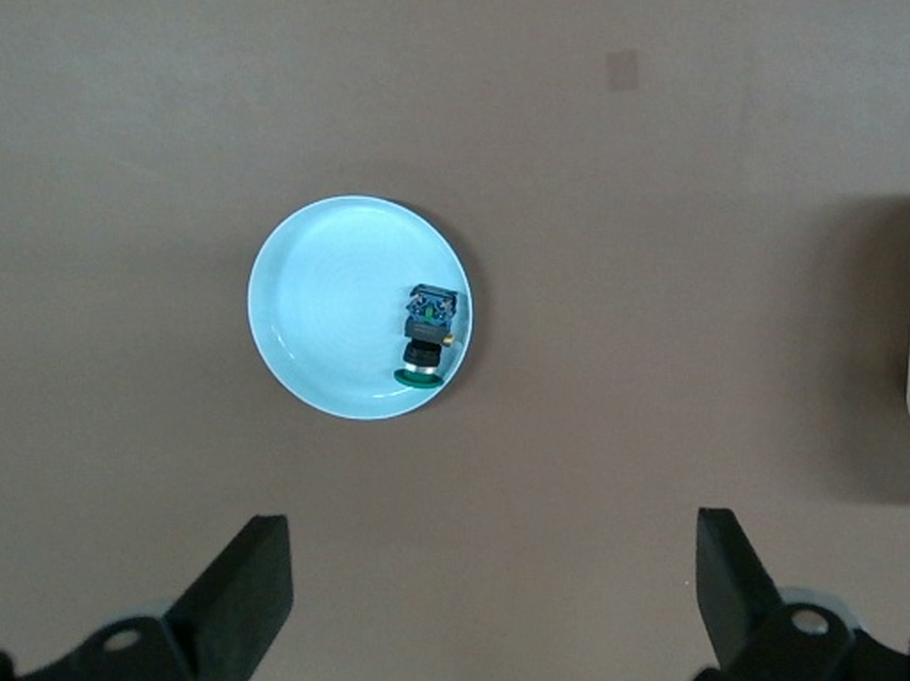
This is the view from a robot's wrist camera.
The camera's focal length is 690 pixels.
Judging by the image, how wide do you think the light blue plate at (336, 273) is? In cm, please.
about 18.2 centimeters
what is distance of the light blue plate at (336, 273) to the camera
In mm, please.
about 568 millimeters
